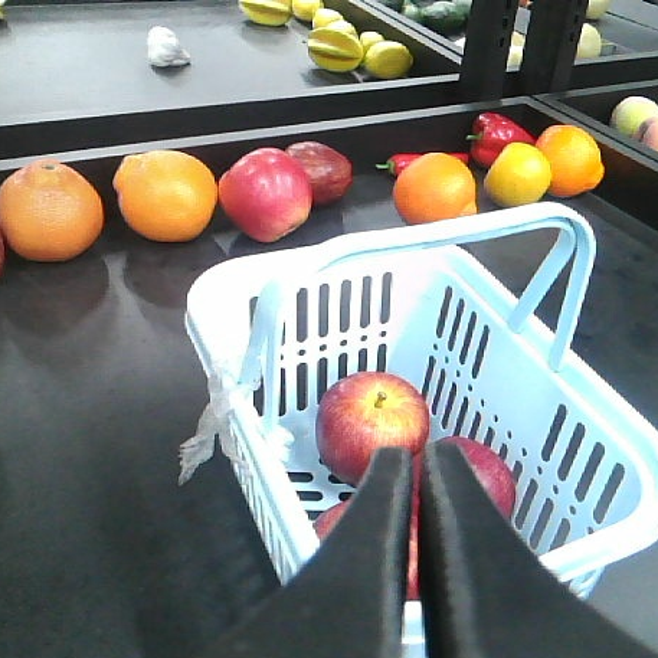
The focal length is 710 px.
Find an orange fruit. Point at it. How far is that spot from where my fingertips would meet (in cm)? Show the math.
Where the fingertips would meet: pixel (418, 490), depth: about 12.0 cm
Orange fruit: pixel (48, 208), depth: about 64.1 cm
Ahead = object depth - fingertip depth = 64.1 - 12.0 = 52.1 cm
Right of the fingertips: about -33.0 cm
Down from the fingertips: about -12.4 cm
Total distance = sqrt(ahead^2 + right^2 + down^2) = sqrt(52.1^2 + (-33.0)^2 + (-12.4)^2) = 62.9 cm
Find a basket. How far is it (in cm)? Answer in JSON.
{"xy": [444, 344], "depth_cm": 51.7}
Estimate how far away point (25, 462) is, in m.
0.491
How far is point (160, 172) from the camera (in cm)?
69.0
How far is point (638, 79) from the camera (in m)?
1.273
